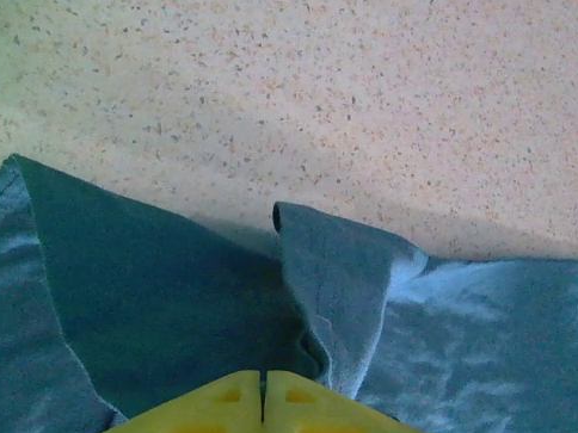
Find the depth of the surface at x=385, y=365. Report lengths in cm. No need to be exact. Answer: 30 cm
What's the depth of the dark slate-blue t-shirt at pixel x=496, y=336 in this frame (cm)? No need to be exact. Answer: 35 cm
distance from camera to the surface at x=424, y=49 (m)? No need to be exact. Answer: 0.32 m
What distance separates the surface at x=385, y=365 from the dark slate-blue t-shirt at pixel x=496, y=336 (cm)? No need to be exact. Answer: 10 cm
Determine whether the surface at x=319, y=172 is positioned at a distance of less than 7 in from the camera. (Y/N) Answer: N
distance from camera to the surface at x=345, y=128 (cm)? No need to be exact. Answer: 29 cm
